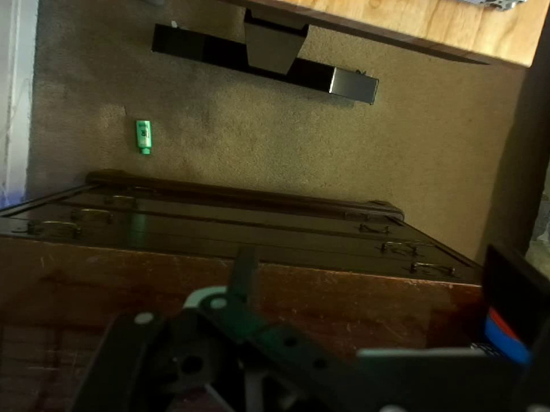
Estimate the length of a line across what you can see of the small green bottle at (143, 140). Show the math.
Physical size ~ 10.1 cm
Edges: (143, 120), (144, 155)
Apparent size = sqrt((144 - 143)**2 + (155 - 120)**2) = 35 px
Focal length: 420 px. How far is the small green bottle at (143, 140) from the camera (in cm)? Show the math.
Distance = focal length * physical size / apparent size = 420 * 10.1 / 35 = 121.2 cm
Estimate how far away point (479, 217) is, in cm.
134.4
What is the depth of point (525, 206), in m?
1.34
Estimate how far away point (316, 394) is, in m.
0.08
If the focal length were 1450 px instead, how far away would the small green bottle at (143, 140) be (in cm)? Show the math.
Distance = focal length * physical size / apparent size = 1450 * 10.1 / 35 = 418.4 cm
